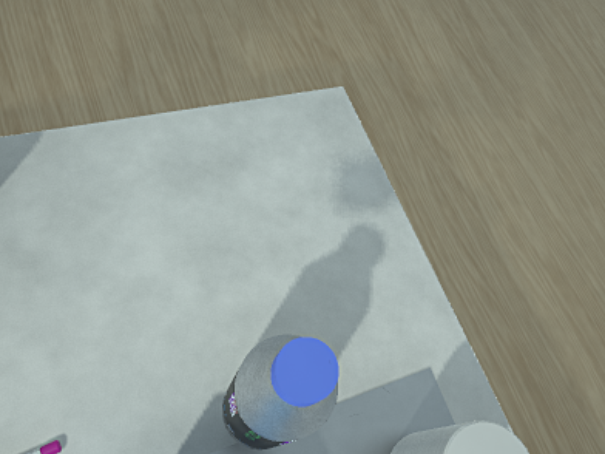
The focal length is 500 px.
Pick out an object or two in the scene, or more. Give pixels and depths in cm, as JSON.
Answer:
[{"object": "cylinder", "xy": [463, 453], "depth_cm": 27.9}, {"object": "bottle", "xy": [292, 380], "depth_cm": 22.1}]

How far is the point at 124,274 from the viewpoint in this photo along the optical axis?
0.375 m

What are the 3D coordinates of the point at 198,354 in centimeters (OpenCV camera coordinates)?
(-7.6, 9.3, 36.0)

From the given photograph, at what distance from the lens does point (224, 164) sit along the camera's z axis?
437mm

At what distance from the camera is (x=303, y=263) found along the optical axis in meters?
0.411

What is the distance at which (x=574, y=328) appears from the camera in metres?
1.564

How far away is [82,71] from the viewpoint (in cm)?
158.2

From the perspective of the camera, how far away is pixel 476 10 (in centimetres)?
218.3

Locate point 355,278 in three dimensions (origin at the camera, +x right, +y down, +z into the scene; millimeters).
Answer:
(45, 44, 415)

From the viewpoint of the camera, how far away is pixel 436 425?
0.372 metres

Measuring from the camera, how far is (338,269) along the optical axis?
41.6 cm
